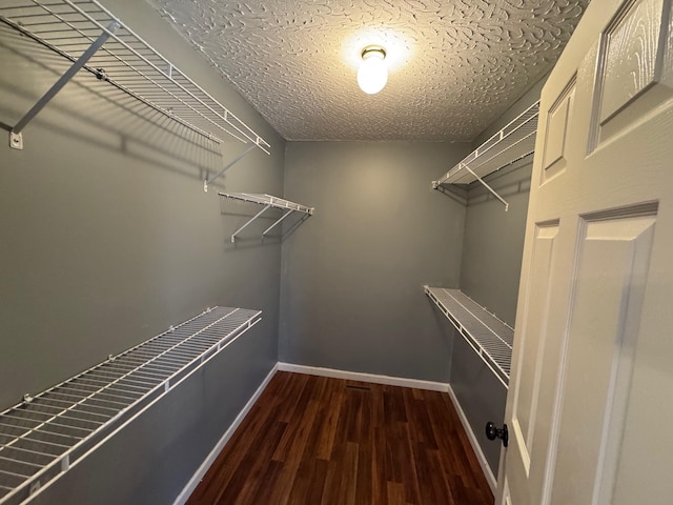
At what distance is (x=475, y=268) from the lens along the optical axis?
2.19 m

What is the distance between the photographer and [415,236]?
2.61m

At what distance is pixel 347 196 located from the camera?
8.71ft

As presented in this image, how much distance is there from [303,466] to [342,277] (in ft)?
4.86

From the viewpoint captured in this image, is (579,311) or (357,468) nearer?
(579,311)

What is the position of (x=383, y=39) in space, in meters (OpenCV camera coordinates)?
(0.20, -0.89, 1.19)

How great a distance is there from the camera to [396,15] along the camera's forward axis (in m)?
1.06

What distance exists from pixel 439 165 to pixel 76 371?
2627 millimetres

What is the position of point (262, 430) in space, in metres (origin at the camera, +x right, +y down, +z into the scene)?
(-0.53, 1.28, 2.06)

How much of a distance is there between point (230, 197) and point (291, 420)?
171 centimetres

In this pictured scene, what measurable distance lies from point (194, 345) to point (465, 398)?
2.05m

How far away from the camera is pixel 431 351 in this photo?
8.82ft

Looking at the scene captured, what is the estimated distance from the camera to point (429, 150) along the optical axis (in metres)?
2.52

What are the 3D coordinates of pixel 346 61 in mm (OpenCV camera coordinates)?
(47, -905, 1359)

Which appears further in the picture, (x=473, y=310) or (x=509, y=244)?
(x=473, y=310)

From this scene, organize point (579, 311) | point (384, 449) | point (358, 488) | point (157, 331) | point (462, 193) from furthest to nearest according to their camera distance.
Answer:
point (462, 193), point (384, 449), point (358, 488), point (157, 331), point (579, 311)

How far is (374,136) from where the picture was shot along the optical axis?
2.45 m

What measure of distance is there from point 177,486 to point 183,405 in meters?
0.40

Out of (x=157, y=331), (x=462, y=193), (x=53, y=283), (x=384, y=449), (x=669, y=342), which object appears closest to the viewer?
(x=669, y=342)

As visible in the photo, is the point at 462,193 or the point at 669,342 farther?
the point at 462,193

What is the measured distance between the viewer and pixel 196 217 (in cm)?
147

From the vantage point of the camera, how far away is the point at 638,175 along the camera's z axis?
0.37 meters

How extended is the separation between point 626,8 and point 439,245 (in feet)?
7.30
